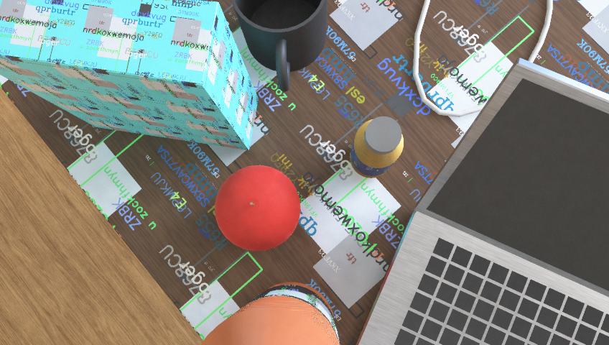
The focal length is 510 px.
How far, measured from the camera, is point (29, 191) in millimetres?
1278

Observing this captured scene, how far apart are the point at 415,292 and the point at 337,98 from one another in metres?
0.21

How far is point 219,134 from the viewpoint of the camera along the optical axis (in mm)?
474

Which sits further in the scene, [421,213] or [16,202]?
[16,202]

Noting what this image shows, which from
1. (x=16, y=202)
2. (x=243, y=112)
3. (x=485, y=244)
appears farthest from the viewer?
(x=16, y=202)

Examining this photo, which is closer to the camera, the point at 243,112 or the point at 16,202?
the point at 243,112

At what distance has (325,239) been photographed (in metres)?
0.52

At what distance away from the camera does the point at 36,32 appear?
330mm

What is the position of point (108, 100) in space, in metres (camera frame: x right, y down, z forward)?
(-0.155, -0.057, 0.406)

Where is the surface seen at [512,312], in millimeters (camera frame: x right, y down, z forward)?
(199, 134, 489)

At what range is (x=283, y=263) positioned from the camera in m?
0.52

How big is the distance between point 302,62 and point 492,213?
0.24 m

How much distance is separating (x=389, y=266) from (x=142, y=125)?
275 millimetres

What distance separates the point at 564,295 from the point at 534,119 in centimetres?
21.3

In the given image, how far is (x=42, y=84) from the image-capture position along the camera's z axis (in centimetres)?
38.9

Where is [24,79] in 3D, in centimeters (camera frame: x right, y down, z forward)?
(-20.9, -6.9, 38.2)

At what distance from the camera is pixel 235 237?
0.46m

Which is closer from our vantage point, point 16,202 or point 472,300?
point 472,300

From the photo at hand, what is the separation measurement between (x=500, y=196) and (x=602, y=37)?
0.24m

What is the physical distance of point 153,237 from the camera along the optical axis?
523 mm

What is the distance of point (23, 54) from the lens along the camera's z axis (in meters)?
0.33

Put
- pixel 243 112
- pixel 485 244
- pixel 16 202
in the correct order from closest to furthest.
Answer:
pixel 243 112
pixel 485 244
pixel 16 202

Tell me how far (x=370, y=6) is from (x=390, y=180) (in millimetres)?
189
